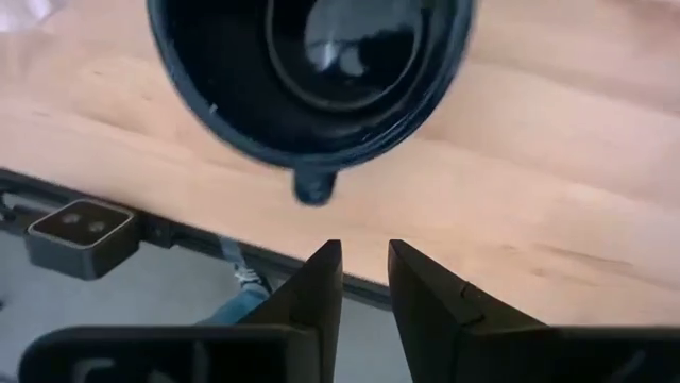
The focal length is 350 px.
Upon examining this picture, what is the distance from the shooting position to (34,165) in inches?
9.90

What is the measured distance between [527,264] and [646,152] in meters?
0.089

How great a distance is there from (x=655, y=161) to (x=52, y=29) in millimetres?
361

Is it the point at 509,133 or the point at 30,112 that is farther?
the point at 30,112

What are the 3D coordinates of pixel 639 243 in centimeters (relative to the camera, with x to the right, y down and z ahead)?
(18.2, 2.9, 20.7)

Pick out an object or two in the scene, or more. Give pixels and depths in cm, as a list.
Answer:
- dark mug [309,64]: 18.1 cm

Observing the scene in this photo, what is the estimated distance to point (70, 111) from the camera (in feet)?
0.755

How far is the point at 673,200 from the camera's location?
0.195 m

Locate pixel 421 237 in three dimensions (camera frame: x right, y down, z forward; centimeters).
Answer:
(5.5, 2.8, 22.6)

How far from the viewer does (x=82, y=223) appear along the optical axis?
0.720ft

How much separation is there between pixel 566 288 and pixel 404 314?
0.188 meters

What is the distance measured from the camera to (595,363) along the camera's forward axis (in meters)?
0.037

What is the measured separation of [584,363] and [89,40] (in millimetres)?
274

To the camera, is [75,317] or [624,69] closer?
[624,69]

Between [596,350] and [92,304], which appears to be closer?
[596,350]

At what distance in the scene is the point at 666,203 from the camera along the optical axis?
0.643 ft

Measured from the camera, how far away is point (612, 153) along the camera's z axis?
0.190m

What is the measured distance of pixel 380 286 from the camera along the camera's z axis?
245 mm
